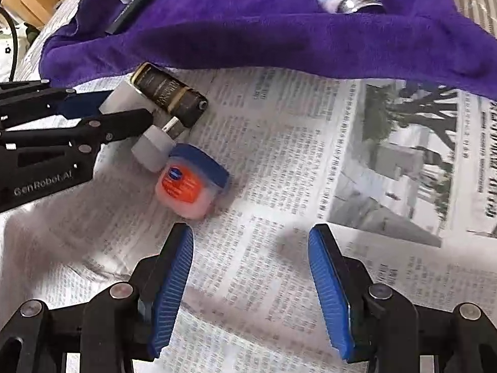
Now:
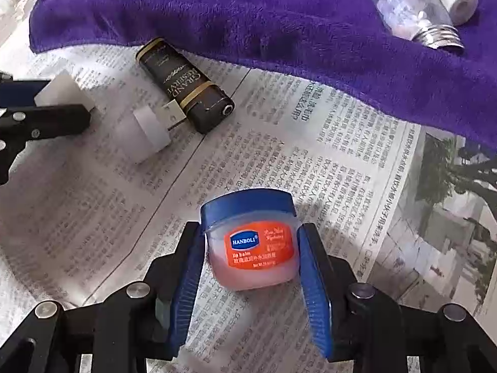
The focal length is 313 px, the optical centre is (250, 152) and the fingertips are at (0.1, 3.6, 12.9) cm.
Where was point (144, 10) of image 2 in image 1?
[127, 44]
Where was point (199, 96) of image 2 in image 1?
[180, 100]
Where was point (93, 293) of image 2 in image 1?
[123, 261]
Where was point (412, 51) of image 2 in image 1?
[338, 20]
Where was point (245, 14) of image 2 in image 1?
[207, 27]
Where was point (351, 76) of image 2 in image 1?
[296, 54]
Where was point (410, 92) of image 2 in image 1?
[344, 54]
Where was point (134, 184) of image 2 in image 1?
[144, 177]
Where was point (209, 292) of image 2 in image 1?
[208, 243]
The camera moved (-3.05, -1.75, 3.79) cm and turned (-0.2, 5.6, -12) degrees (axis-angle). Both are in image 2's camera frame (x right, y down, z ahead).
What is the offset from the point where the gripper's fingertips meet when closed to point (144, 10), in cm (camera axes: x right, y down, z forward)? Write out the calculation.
In image 1: (127, 44)
Lens distortion: significant, but it mostly cancels in the depth
Without the rotation = (127, 44) rotated by (0.2, -5.6, 12) degrees = (117, 11)
Parallax in x = 117 - 144 = -27 px
Pixels from centre = 117 - 250 = -133 px
Depth = (focal length * move right - pixels from centre * move ahead) / parallax = (313 * (-3.05) - (-133) * 3.79) / (-27) = (-954.65 - (-504.07)) / (-27) = -450.58 / (-27) = 16.7 cm
Right of the camera ~ -6.4 cm
Down from the camera ~ -8.6 cm
From the fingertips = (right, down, depth) - fingertips = (-6.4, -8.6, 16.7) - (0.1, 3.6, 12.9) = (-6.5, -12.2, 3.8) cm
Would the fingertips close on that exact spot? no
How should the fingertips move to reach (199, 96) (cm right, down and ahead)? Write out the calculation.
In image 1: (180, 100)
Lens distortion: small
Without the rotation = (180, 100) rotated by (0.2, -5.6, 12) degrees = (160, 81)
Parallax in x = 160 - 199 = -39 px
Pixels from centre = 160 - 250 = -90 px
Depth = (focal length * move right - pixels from centre * move ahead) / parallax = (313 * (-3.05) - (-90) * 3.79) / (-39) = (-954.65 - (-341.1)) / (-39) = -613.55 / (-39) = 15.7 cm
Right of the camera = (x - centre x) * depth / focal length = (199 - 250) * 15.7 / 313 = -2.6 cm
Down from the camera = (y - centre y) * depth / focal length = (96 - 152) * 15.7 / 313 = -2.8 cm
From the fingertips = (right, down, depth) - fingertips = (-2.6, -2.8, 15.7) - (0.1, 3.6, 12.9) = (-2.7, -6.4, 2.8) cm
Would the fingertips close on that exact spot? no
